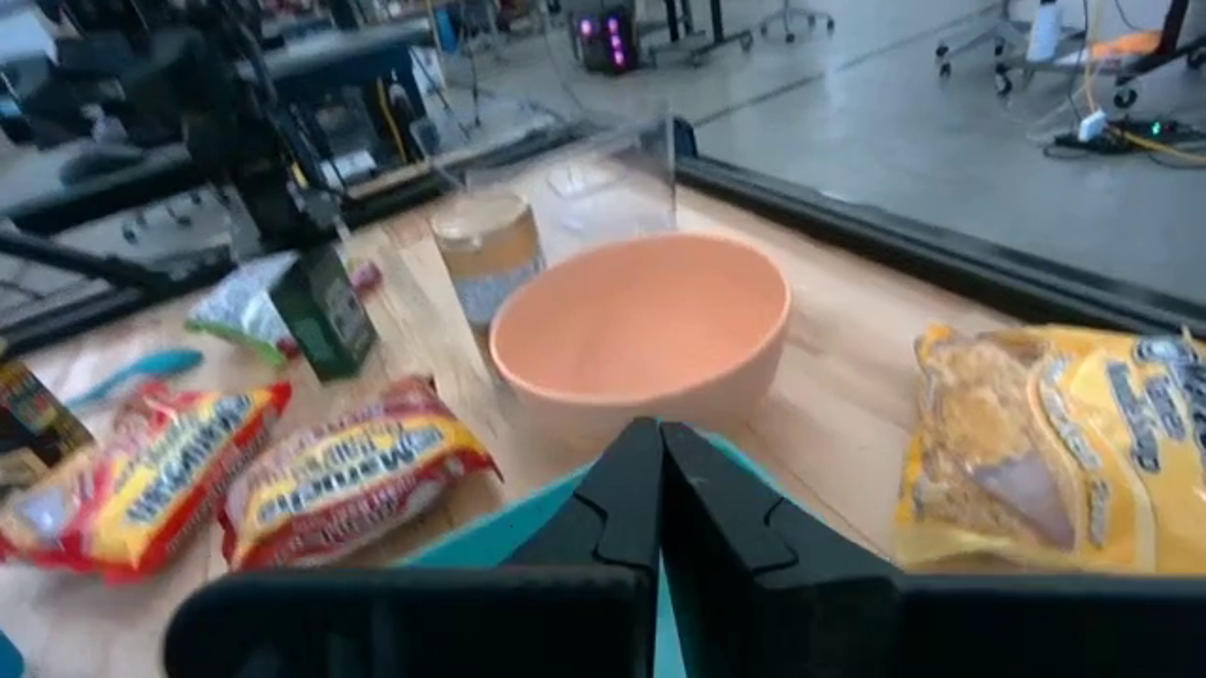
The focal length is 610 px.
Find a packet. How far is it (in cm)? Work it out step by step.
Pixel: (358, 471)
Endpoints: (222, 543), (461, 422)
Size in the image = √((461 - 222)² + (543 - 422)²) = 268 px
Real size ≈ 13.2 cm
Distance = focal length · real size / size in the image = 610 · 13.2 / 268 = 30.0 cm
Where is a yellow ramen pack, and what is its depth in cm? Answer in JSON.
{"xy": [1052, 483], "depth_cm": 21.9}
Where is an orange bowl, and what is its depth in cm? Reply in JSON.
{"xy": [643, 332], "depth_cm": 37.2}
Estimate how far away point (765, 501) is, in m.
0.073
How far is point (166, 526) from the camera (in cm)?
31.8
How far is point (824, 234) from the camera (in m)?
0.464
